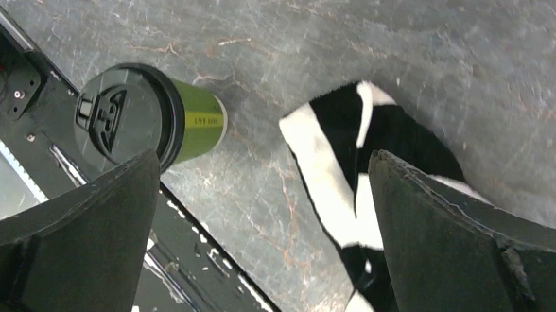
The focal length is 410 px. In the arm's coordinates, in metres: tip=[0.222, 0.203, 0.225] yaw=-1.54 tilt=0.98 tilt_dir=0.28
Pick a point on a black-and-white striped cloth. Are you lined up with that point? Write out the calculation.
Black-and-white striped cloth: pixel (351, 123)
Where the gripper would land, going straight down: (351, 143)
Offset right in the picture ≈ 0.001 m
Offset up in the picture ≈ 0.017 m
Picture right, in the arm's axes = (cos(yaw), sin(yaw)) = (cos(-1.54), sin(-1.54)) = (0.031, -1.000)
Picture up, in the arm's axes = (-sin(yaw), cos(yaw)) = (1.000, 0.031)
Move = offset right × picture right + offset up × picture up = 0.001 × (0.031, -1.000) + 0.017 × (1.000, 0.031) = (0.017, 0.000) m
Goal = tip + move = (0.222, 0.203) + (0.017, 0.000) = (0.239, 0.203) m
Length of the move = √(0.017² + 0.000²) = 0.017 m
Lined up (within 0.02 m)? 0.017 < 0.02, so yes
